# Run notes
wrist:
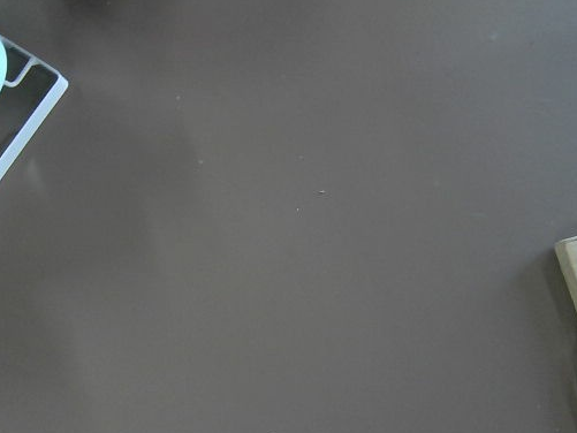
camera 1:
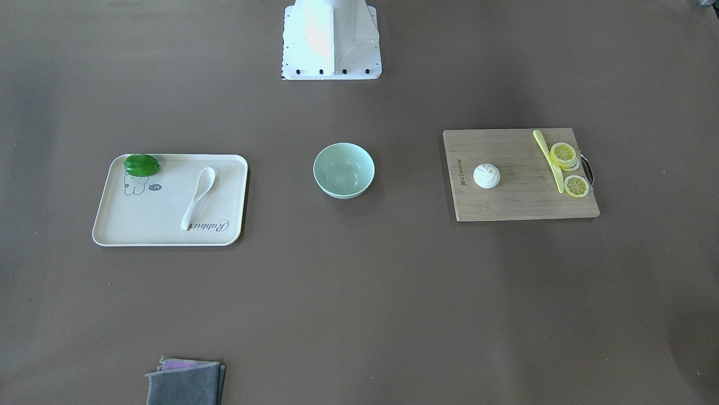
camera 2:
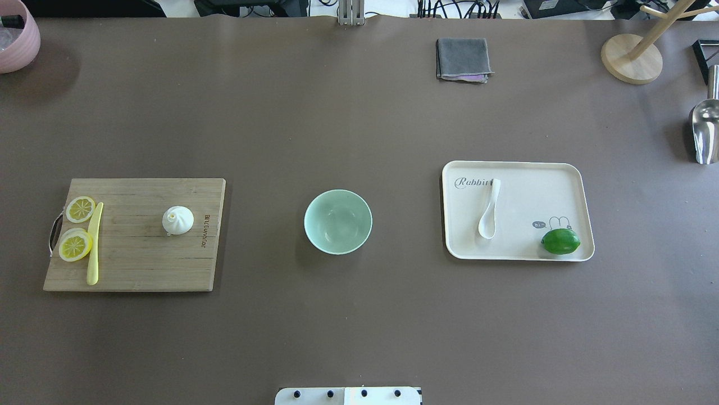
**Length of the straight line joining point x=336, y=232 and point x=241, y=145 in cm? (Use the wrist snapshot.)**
9.4 cm.

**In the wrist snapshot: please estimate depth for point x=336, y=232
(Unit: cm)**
38.5 cm.

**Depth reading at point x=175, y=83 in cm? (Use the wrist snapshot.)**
40.4 cm.

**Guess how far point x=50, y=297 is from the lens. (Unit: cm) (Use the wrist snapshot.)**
37.7 cm.

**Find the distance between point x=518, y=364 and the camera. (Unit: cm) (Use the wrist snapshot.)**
36.8 cm.

